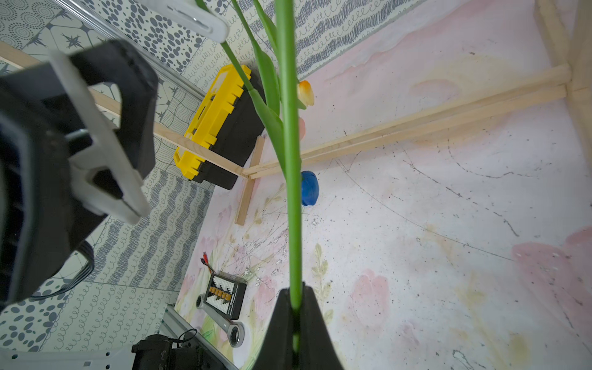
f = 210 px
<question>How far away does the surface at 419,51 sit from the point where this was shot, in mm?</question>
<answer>Approx. 386 mm</answer>
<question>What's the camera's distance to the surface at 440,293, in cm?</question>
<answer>Approx. 23.6 cm</answer>
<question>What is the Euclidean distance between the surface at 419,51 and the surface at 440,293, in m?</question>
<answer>Approx. 0.384 m</answer>
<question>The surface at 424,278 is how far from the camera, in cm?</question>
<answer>Approx. 25.2 cm</answer>
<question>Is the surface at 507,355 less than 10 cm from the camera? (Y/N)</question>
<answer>N</answer>
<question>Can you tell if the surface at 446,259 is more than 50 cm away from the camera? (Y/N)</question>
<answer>N</answer>
